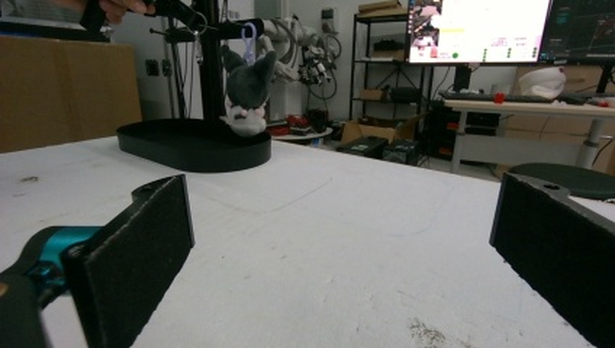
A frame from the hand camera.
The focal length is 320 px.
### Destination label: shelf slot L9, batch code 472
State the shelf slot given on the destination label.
L9

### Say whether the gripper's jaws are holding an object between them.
No

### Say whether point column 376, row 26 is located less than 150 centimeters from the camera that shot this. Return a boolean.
false

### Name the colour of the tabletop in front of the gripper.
White

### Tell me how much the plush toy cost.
Can't tell from the photo

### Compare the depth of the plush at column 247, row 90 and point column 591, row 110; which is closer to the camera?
plush at column 247, row 90

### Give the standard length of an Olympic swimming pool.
50 metres

